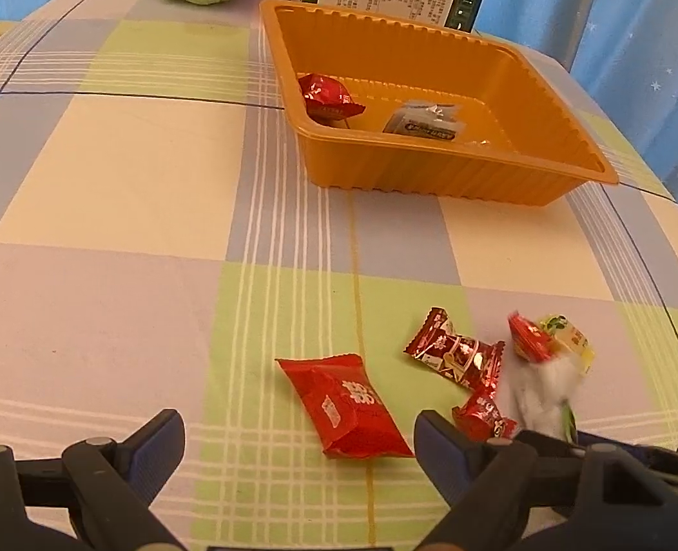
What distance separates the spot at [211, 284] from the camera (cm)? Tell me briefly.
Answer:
The estimated depth of the spot at [211, 284] from the camera is 25.2 centimetres.
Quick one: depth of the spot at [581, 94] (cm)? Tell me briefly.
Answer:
The range from the camera to the spot at [581, 94] is 65.0 centimetres.
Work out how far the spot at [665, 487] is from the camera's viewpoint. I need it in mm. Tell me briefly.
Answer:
The camera sees the spot at [665, 487] at a depth of 69 millimetres.
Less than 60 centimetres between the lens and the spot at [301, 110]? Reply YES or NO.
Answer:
YES
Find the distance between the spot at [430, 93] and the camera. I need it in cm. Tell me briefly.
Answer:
The spot at [430, 93] has a depth from the camera of 46.0 centimetres.
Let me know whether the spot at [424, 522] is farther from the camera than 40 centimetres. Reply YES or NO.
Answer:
NO
